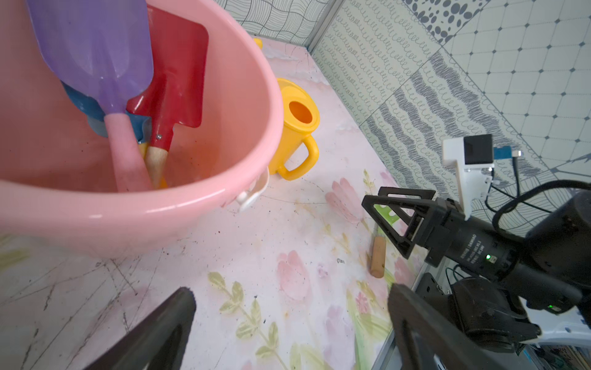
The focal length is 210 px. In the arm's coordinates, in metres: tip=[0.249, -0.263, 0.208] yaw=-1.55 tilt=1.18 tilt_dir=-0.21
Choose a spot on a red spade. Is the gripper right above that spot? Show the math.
Red spade: at (171, 100)
Going straight down, the gripper lands at: (207, 328)
Offset right in the picture ~ -0.100 m
Offset up in the picture ~ 0.167 m
Picture right, in the arm's axes = (cos(yaw), sin(yaw)) = (cos(-1.55), sin(-1.55)) = (0.021, -1.000)
Picture up, in the arm's axes = (-sin(yaw), cos(yaw)) = (1.000, 0.021)
Move = offset right * picture right + offset up * picture up = -0.100 * (0.021, -1.000) + 0.167 * (1.000, 0.021) = (0.165, 0.104) m
Goal = tip + move = (0.249, -0.263) + (0.165, 0.104) = (0.414, -0.159) m
Distance to move = sqrt(0.165**2 + 0.104**2) = 0.195 m
Lined up (within 0.02 m)? 0.195 >= 0.02, so no
